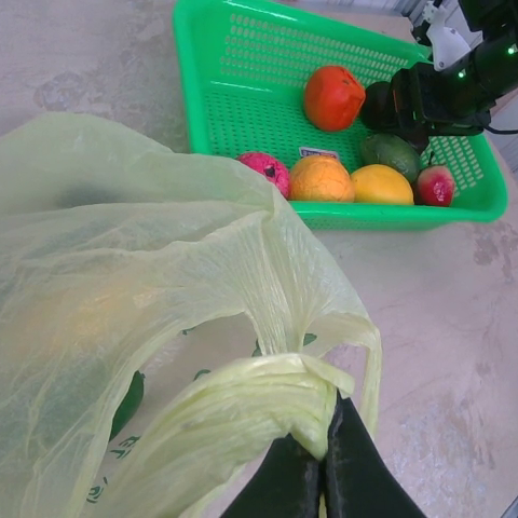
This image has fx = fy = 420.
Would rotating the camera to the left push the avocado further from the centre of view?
yes
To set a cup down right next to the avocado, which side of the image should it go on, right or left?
right
